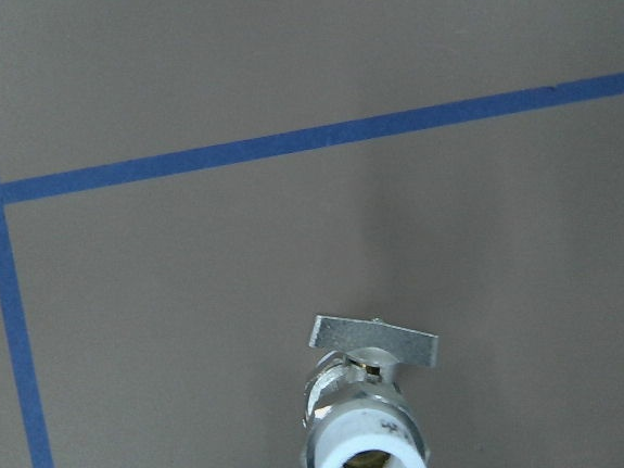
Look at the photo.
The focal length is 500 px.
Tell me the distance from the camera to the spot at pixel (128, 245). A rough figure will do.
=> Around 0.24 m
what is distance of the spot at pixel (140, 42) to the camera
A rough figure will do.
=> Around 0.23 m
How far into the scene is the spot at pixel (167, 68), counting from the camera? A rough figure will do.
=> Around 0.23 m
